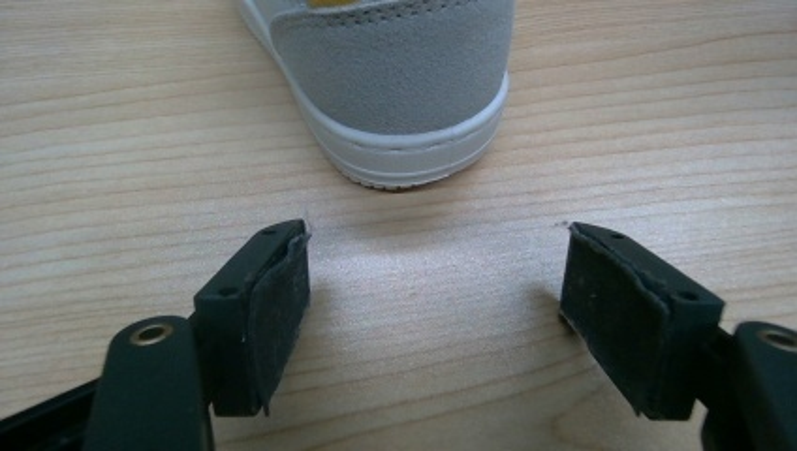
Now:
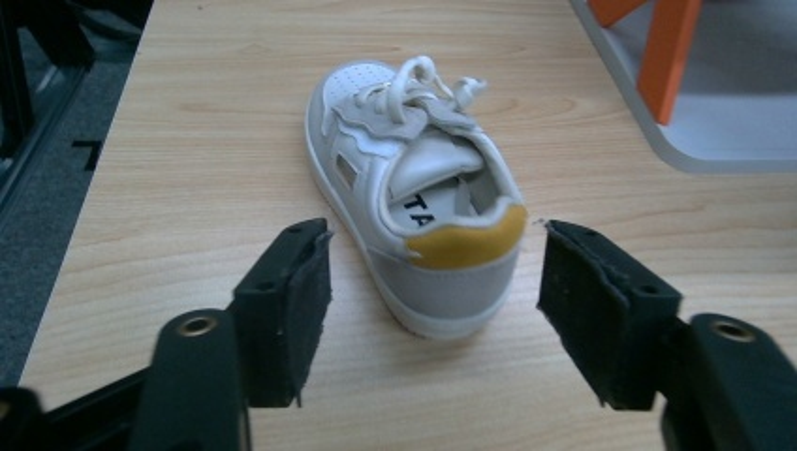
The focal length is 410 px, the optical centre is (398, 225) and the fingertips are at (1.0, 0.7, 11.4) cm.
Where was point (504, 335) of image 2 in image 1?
[505, 183]
